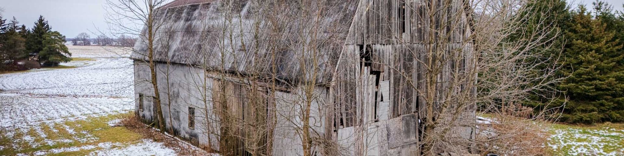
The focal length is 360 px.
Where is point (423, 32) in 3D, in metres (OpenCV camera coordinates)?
(3.30, -1.36, 10.66)

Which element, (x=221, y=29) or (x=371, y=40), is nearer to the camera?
(x=371, y=40)

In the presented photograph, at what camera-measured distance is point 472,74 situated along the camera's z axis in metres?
9.07

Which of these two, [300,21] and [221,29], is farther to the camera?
[221,29]

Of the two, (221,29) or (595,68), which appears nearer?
(221,29)

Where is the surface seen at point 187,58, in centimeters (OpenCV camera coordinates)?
(-495, -79, 1431)

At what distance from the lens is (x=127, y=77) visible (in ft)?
140

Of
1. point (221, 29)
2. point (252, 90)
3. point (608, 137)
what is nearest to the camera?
point (252, 90)

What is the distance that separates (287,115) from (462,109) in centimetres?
515

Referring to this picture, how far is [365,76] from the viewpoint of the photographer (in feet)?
31.3

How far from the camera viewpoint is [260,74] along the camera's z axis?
10.3 meters

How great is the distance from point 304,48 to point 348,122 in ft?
7.31

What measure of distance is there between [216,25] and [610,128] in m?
19.5

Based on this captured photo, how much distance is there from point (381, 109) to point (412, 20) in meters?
2.73

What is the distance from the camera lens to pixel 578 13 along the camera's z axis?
1925 centimetres

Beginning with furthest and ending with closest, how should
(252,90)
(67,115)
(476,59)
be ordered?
(67,115) → (252,90) → (476,59)

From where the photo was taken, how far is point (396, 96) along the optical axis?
1028 cm

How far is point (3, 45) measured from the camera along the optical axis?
4250cm

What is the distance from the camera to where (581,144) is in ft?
48.0

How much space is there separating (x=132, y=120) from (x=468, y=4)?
53.7ft

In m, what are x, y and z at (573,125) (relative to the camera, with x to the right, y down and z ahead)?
(13.92, 2.53, 19.22)

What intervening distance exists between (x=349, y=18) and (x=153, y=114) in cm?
1244

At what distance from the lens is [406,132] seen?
10.5 metres
